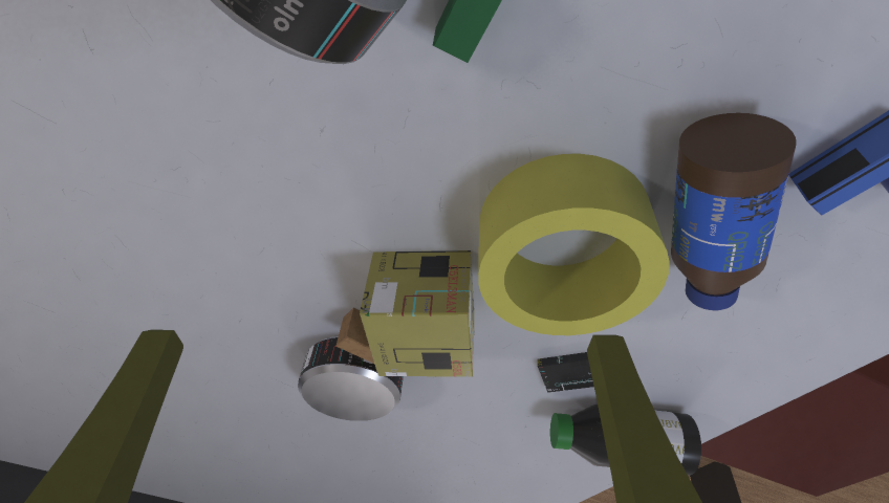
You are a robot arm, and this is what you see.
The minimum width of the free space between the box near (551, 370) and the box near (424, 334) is 76 millimetres.
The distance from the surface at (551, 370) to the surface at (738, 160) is 240 millimetres.
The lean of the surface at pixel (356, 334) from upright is 1 deg.
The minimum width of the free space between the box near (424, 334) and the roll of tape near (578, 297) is 11 millimetres.
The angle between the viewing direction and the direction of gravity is 44 deg.
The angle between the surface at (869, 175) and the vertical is 90 deg.
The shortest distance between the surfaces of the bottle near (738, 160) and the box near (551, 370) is 102 millimetres.
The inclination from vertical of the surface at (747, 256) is 77 deg.
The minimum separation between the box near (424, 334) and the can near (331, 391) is 33 millimetres.
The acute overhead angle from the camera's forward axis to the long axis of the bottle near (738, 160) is 17 deg.
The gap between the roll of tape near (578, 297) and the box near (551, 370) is 89 millimetres.
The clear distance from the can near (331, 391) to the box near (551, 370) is 113 millimetres.
